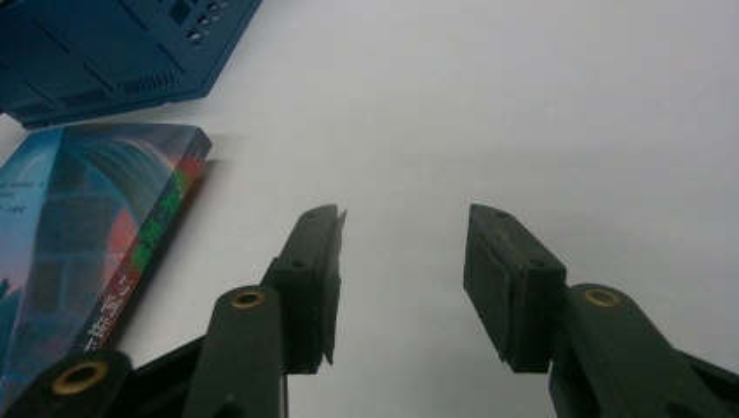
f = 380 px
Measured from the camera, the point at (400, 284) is 15 centimeters away.
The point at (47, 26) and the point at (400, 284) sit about 30 centimeters from each other.
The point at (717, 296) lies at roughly 12 centimeters from the camera.
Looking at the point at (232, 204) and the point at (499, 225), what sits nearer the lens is the point at (499, 225).
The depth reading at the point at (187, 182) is 21 centimeters.
